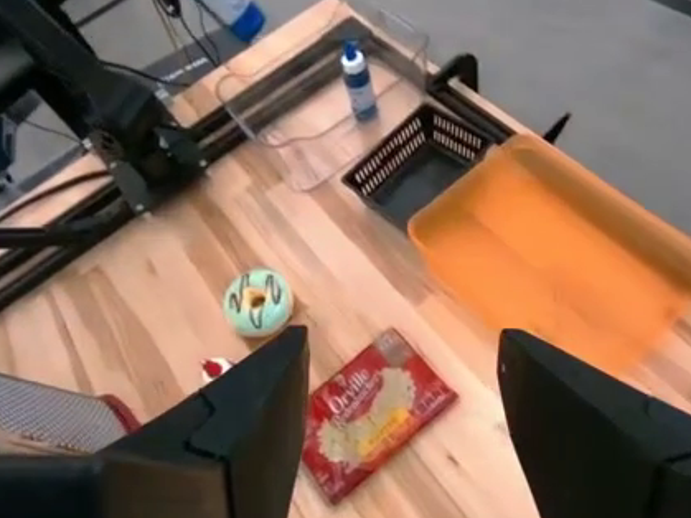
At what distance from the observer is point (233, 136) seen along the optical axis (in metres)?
0.80

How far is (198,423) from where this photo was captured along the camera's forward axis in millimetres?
68

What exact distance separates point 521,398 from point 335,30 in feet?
2.79

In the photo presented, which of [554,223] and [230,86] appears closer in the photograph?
[554,223]

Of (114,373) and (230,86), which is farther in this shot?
(230,86)

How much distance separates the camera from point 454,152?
0.69 metres

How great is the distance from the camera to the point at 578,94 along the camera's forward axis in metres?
1.77

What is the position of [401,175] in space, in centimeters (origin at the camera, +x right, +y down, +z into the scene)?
(7.3, -10.9, 69.9)

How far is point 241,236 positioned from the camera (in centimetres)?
70.9

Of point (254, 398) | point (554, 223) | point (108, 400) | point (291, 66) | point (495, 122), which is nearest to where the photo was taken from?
point (254, 398)

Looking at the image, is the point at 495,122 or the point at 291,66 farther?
the point at 291,66

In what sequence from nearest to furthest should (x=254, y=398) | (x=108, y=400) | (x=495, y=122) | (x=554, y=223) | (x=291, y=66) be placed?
1. (x=254, y=398)
2. (x=108, y=400)
3. (x=554, y=223)
4. (x=495, y=122)
5. (x=291, y=66)

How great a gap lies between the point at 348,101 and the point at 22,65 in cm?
58.1

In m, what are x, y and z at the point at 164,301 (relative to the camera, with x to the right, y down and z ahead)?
(-0.230, 0.053, 0.686)

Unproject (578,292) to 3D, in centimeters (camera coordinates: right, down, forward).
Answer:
(24.8, 3.6, 56.7)

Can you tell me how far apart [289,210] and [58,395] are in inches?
13.88

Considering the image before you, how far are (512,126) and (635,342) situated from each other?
30.4cm

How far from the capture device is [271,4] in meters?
2.44

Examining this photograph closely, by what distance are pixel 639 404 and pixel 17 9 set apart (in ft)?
2.28

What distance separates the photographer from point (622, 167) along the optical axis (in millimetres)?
1596

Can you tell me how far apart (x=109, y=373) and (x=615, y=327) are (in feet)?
1.88

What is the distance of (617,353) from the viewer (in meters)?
0.53

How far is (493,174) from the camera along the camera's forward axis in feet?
2.04
